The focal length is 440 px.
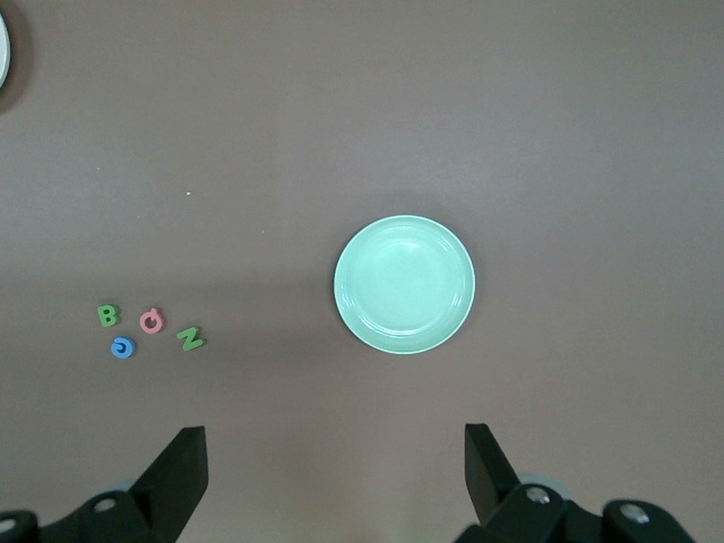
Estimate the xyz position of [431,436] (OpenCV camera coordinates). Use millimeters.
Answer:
(102, 249, 667)

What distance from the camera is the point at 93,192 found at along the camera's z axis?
0.625m

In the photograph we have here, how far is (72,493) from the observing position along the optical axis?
2.252ft

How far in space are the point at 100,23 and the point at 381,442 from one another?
0.721m

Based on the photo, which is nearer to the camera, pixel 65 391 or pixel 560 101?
pixel 560 101

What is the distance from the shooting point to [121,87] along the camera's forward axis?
1.986ft

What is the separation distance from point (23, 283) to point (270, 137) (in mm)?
429

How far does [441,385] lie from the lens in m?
0.656

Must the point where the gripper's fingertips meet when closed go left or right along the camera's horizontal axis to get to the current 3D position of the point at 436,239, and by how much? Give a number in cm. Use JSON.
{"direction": "right", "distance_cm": 11.3}

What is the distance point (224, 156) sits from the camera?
617 millimetres

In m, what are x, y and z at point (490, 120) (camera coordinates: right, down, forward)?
(0.175, -0.212, 0.606)

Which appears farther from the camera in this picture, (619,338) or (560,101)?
(619,338)

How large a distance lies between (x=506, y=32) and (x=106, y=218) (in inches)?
24.39

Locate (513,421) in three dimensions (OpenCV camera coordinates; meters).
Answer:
(0.225, 0.225, 0.662)

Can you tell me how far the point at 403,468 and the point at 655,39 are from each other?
27.97 inches

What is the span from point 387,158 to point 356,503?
529 mm

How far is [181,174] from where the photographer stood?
0.620m

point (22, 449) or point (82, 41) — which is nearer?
point (82, 41)

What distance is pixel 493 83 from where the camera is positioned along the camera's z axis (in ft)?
1.967

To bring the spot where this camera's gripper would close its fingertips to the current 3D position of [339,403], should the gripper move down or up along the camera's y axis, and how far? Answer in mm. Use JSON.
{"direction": "down", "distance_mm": 137}

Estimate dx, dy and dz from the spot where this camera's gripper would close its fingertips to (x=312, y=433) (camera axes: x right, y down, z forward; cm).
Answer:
(-6.8, 18.6, 50.5)

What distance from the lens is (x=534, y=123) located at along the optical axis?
0.606 m

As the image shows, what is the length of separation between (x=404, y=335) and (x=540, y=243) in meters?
0.236

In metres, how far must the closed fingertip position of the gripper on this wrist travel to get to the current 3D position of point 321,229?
0.485

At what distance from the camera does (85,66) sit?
1.975ft
